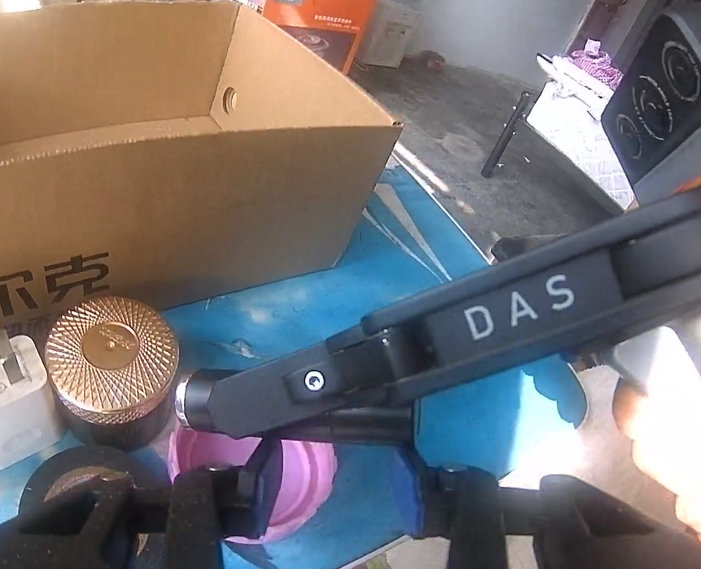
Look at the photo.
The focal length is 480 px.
Operator: Where in the image do you see an open cardboard box, and how far from the camera (in cm)? (Use "null" if it's out of view.)
Robot: (86, 163), 16.1 centimetres
Operator: Find a copper-lidded jar and give the pixel. (Use "null" if it's out of view.)
Robot: (112, 370)
